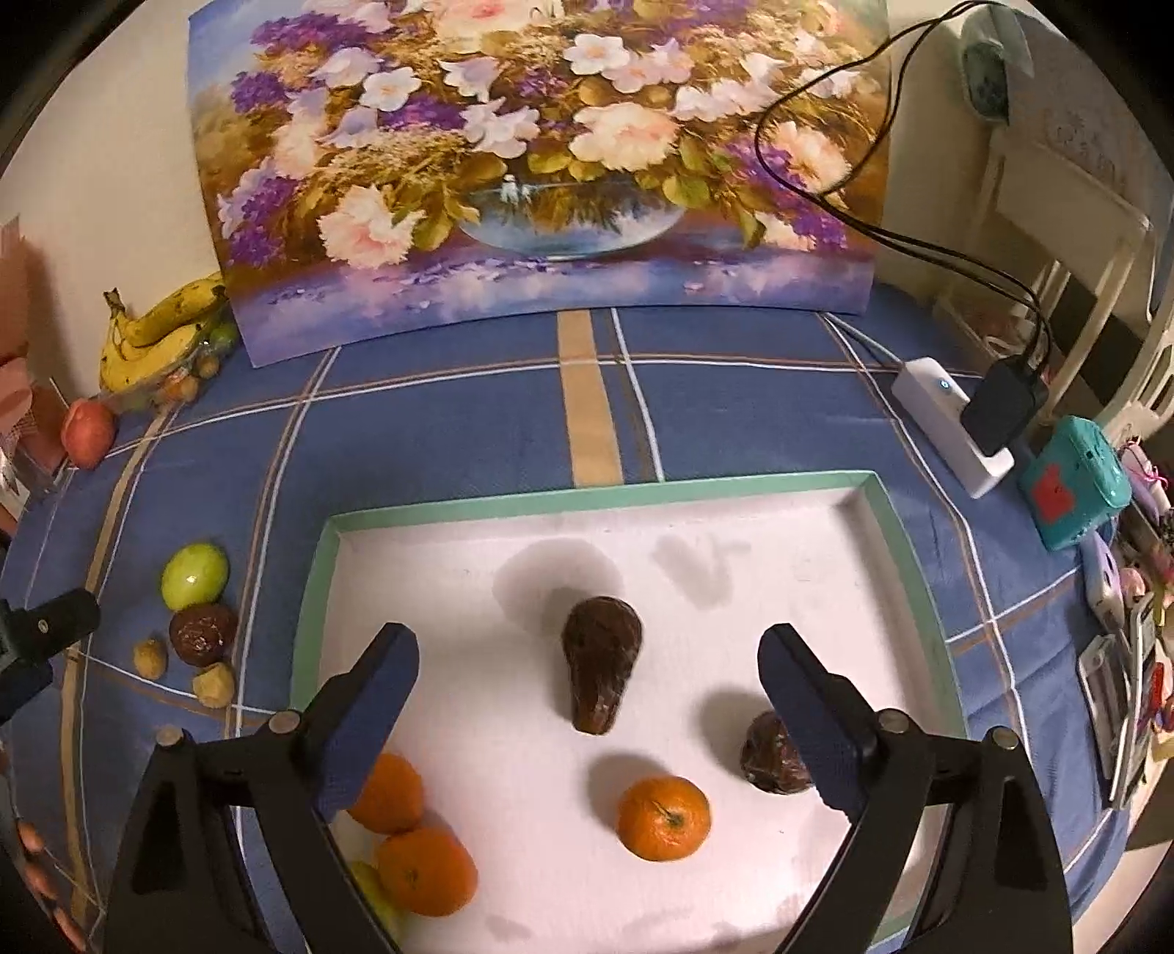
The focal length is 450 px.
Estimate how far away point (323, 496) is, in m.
0.240
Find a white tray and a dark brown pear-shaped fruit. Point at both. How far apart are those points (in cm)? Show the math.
White tray: at (905, 558), depth ≈ 18.6 cm
Dark brown pear-shaped fruit: at (602, 670), depth ≈ 16.3 cm
Difference across the image ≈ 16.1 cm
Depth difference = 18.6 - 16.3 = 2.3 cm
Distance = sqrt(difference across the image^2 + depth difference^2) = sqrt(16.1^2 + 2.3^2) = 16.3 cm
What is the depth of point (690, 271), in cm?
32.2
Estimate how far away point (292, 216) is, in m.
0.244
